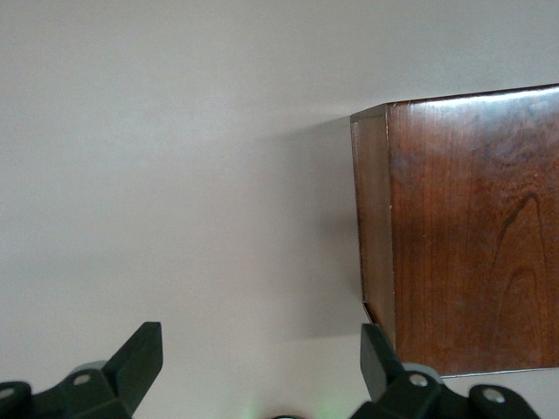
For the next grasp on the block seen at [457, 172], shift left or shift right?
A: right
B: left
A
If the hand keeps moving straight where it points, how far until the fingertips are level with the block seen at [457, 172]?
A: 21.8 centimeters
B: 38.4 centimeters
A
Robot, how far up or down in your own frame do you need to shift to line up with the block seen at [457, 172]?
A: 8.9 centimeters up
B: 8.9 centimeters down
A
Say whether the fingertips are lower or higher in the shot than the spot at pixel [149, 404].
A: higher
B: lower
A
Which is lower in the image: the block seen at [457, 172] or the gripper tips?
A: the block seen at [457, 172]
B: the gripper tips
B
